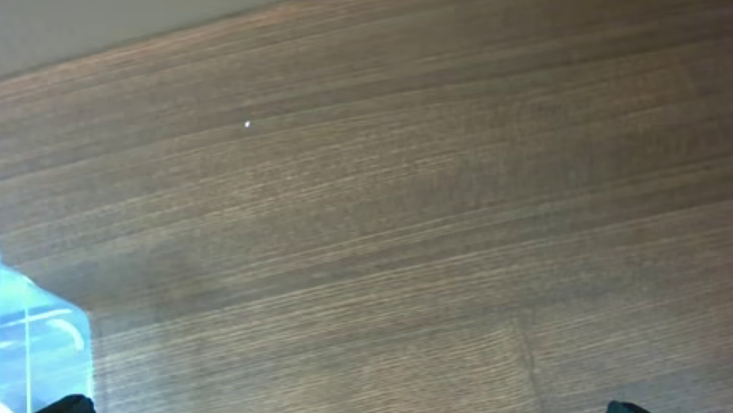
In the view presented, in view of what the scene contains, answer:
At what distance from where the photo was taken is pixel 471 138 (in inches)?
13.91

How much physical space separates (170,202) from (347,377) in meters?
0.168

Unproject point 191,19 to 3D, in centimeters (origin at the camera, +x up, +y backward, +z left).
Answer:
(14.6, -40.7, 13.8)

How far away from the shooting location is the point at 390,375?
0.954 feet

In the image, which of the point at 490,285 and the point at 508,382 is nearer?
the point at 508,382

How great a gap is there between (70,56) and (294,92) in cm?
18.8

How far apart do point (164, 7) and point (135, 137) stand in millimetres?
103

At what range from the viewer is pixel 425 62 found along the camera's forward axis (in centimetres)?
38.3

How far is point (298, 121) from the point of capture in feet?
1.208

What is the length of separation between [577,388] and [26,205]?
377 mm

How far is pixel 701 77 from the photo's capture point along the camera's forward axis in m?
0.363

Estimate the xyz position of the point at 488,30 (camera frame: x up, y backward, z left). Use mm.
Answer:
(129, -391, -90)

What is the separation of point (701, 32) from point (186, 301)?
0.400m

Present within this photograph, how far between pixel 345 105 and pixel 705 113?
9.46 inches

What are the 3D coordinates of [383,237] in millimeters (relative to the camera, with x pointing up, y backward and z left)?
(-20, -327, -11)

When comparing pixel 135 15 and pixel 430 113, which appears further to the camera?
pixel 135 15

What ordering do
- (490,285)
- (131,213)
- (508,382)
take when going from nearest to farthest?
(508,382) < (490,285) < (131,213)

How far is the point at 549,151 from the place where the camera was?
0.346 metres

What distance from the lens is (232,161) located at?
14.07 inches

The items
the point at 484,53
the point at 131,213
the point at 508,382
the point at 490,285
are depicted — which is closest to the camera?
the point at 508,382

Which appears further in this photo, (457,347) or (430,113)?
(430,113)

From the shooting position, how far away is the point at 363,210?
33.6 cm

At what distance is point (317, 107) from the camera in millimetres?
372
